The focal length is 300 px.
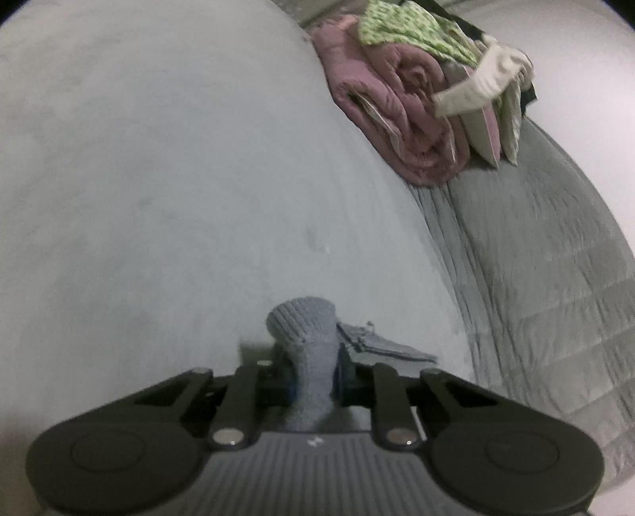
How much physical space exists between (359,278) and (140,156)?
0.752 ft

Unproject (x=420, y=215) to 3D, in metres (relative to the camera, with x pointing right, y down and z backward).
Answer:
(0.302, -0.179, -0.803)

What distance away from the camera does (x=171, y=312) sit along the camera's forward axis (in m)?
0.117

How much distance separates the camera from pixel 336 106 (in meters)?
0.608

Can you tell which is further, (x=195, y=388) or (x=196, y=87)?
(x=196, y=87)

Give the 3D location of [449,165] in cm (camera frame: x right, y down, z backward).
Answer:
(43.1, -36.0, -82.9)

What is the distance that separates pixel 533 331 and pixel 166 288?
0.768 meters

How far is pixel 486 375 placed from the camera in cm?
57.2

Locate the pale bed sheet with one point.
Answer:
(158, 191)

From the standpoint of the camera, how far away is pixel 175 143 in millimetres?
154

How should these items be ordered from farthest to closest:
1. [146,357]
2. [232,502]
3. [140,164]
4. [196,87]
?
[196,87] > [140,164] > [146,357] > [232,502]

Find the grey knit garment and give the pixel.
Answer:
(307, 337)

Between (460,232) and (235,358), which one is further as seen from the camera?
(460,232)

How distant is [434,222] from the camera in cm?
83.3

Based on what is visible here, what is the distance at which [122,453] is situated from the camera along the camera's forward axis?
0.147 ft

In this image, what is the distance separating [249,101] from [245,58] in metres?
0.112

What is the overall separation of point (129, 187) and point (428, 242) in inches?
28.20

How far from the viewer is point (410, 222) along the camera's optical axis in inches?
25.58

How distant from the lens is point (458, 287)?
2.312 ft
